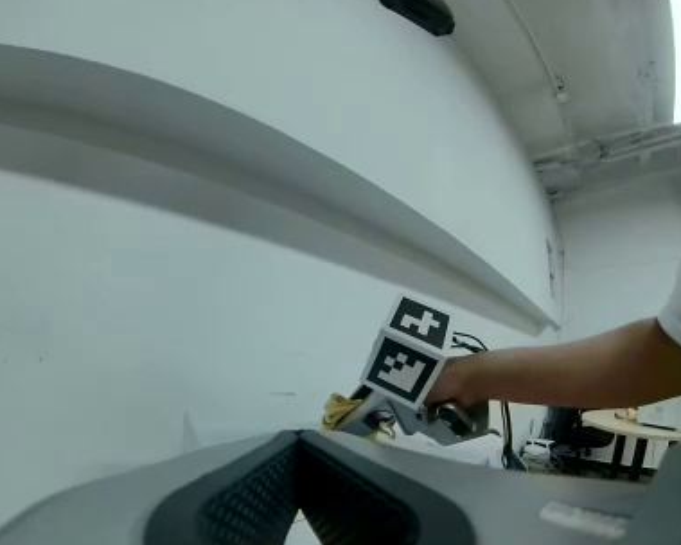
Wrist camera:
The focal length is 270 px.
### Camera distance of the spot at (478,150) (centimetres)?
about 127.1 cm

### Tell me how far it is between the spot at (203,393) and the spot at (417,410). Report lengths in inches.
about 16.4 in

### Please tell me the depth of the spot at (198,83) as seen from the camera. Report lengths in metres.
about 0.382 m

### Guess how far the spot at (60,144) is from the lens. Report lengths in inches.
about 13.3 in

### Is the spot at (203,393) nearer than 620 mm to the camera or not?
yep

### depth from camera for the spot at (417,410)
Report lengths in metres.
about 0.242 m

